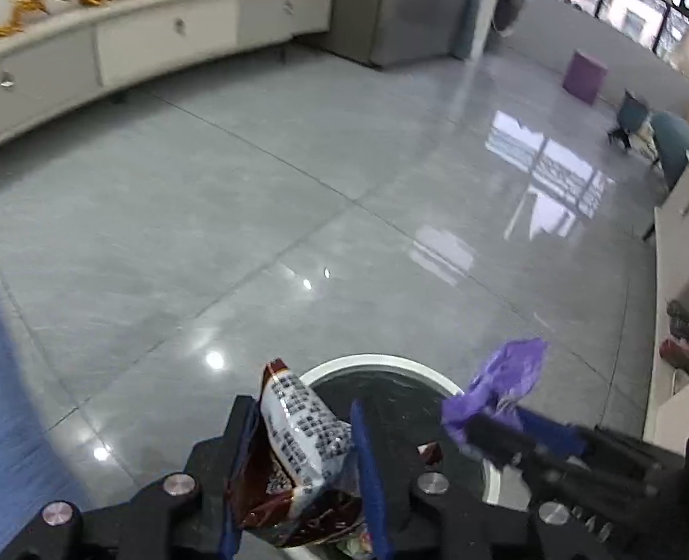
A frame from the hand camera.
From the viewpoint of this shot, is the brown snack bag seen at (x=293, y=454) under 5 cm away? (yes/no) -> no
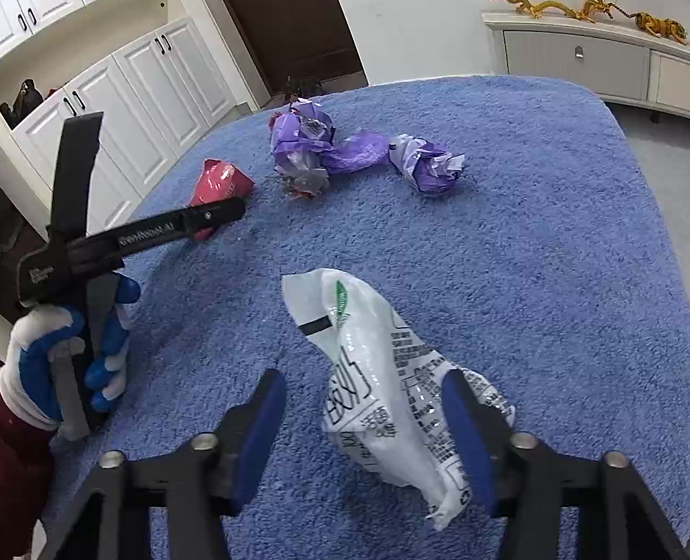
From the viewpoint of this shot, is pixel (x=481, y=65) under 300 cm away? (yes/no) -> yes
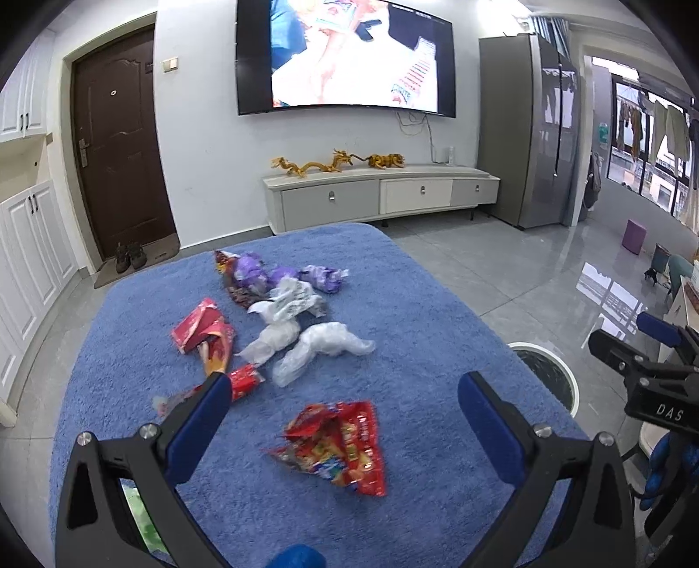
From the viewpoint of this shot, is pixel (x=545, y=249) under 320 cm away? (yes/no) -> yes
